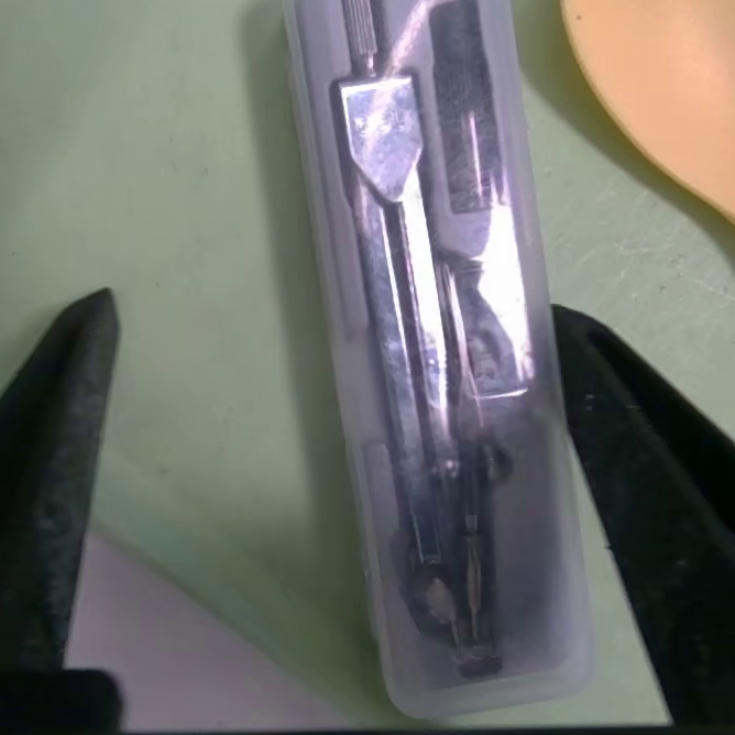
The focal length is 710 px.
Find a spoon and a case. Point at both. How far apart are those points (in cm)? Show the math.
Spoon: pixel (682, 19), depth ≈ 11.2 cm
Case: pixel (404, 63), depth ≈ 10.6 cm
Offset across the image ≈ 4.7 cm
Depth offset = 11.2 - 10.6 = 0.6 cm
Distance = sqrt(offset across the image^2 + depth offset^2) = sqrt(4.7^2 + 0.6^2) = 4.7 cm
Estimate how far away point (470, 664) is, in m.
0.113
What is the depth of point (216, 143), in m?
0.117
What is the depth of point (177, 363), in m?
0.120
